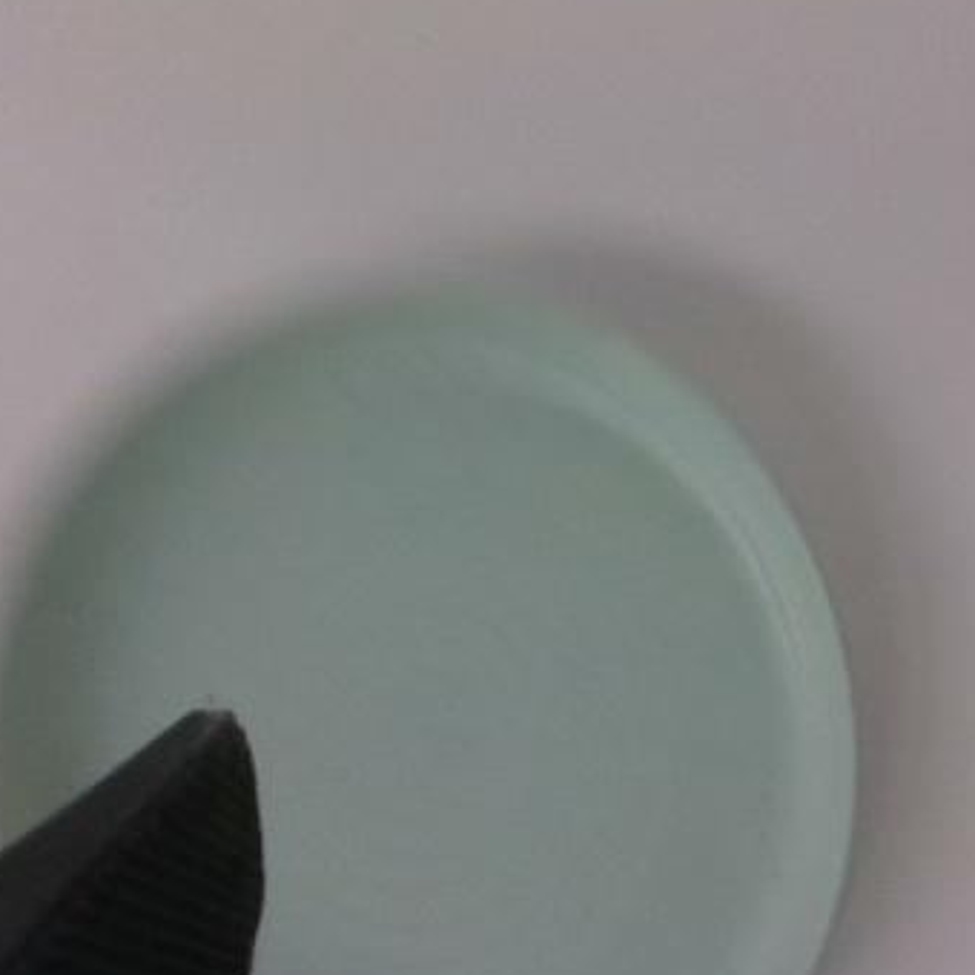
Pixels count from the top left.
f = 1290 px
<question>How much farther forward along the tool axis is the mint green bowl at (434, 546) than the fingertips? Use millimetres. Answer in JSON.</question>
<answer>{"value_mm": 151}</answer>
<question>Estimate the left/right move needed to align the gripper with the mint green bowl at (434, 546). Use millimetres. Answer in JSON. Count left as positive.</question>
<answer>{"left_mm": 36}</answer>
